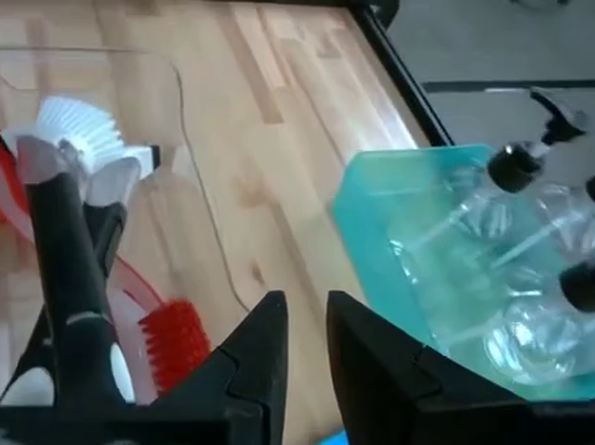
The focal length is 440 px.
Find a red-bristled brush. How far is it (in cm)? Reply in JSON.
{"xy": [176, 337], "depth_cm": 26.3}
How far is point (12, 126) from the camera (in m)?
0.375
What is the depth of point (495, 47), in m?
2.431
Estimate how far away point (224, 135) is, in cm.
44.2
